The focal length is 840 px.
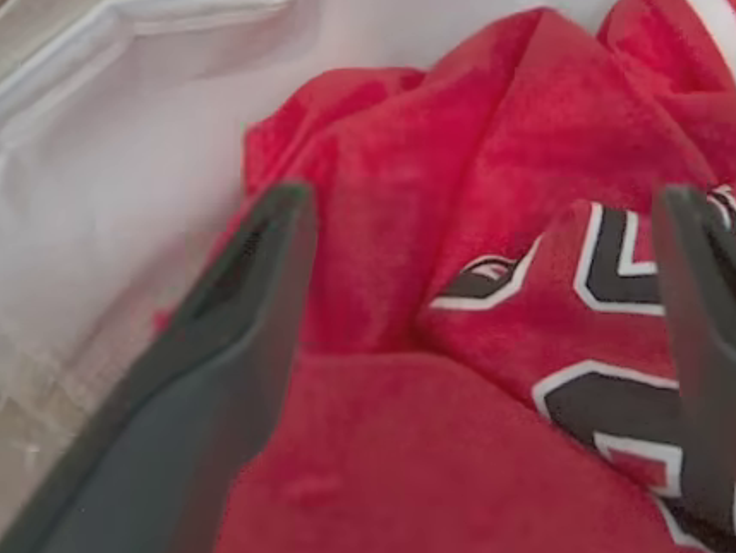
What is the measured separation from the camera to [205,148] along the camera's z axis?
0.628ft

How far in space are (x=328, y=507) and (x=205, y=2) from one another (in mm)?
99

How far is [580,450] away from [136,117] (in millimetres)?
110

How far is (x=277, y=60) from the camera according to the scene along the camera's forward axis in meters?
0.196

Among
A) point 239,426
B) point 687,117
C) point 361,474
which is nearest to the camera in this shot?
point 239,426

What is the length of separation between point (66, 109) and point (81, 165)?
1.3 cm

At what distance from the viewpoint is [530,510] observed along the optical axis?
0.160m

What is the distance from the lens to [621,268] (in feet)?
0.532

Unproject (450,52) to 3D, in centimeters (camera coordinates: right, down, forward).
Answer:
(2.2, -5.8, 21.1)

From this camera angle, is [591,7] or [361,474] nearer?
[361,474]

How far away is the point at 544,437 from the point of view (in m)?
0.165

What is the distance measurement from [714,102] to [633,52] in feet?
0.076

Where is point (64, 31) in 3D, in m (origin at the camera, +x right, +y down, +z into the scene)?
(-0.053, -0.044, 0.150)

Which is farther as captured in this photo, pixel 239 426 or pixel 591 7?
pixel 591 7

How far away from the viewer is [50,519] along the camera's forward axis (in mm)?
68

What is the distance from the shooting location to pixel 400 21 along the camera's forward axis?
210mm

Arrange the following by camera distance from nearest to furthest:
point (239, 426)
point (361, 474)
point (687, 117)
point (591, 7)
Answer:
point (239, 426)
point (361, 474)
point (687, 117)
point (591, 7)

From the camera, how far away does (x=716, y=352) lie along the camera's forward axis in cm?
8.1

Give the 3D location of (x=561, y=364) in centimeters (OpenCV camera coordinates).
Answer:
(3.9, 1.7, 16.6)

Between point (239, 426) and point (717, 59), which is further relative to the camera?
point (717, 59)

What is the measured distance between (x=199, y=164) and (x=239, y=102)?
0.68 inches

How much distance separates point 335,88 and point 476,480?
9.8 centimetres

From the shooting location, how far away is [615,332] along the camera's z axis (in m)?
0.161
